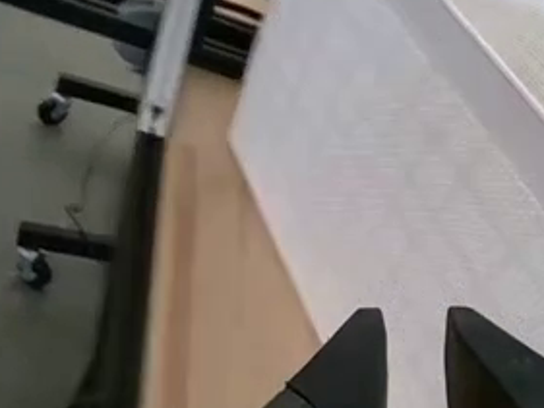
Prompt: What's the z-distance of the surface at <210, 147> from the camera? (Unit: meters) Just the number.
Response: 0.49

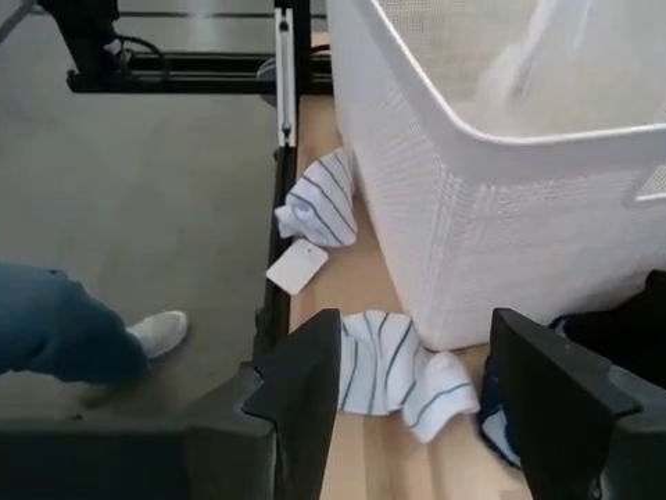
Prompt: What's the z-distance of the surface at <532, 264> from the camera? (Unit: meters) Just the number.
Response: 0.26

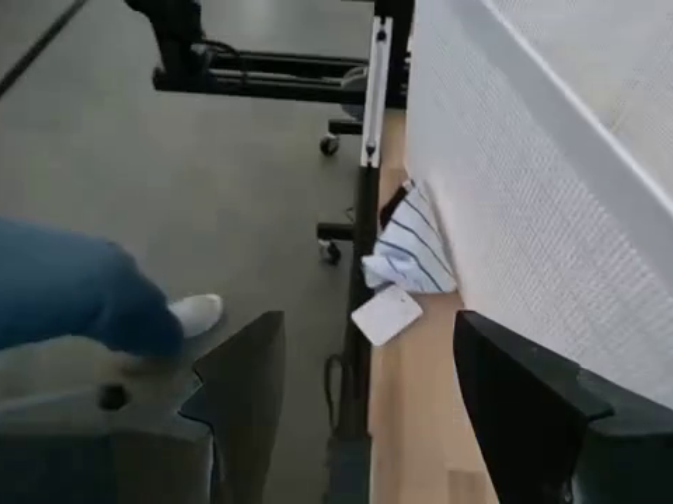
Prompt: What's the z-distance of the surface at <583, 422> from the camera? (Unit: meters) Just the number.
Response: 0.06

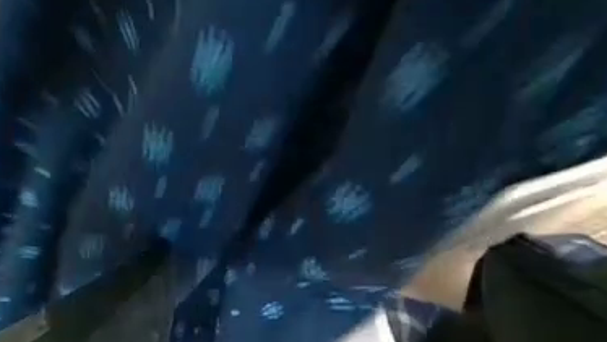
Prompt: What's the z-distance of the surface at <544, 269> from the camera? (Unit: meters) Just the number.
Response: 0.09

